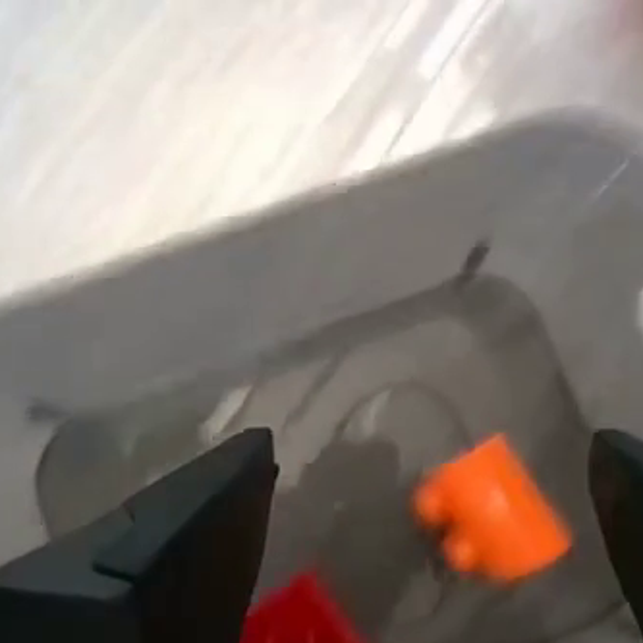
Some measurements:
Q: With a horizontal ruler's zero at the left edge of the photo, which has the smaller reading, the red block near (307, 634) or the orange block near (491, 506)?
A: the red block
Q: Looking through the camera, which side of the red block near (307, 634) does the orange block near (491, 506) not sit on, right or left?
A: left
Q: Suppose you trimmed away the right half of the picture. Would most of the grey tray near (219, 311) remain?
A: yes
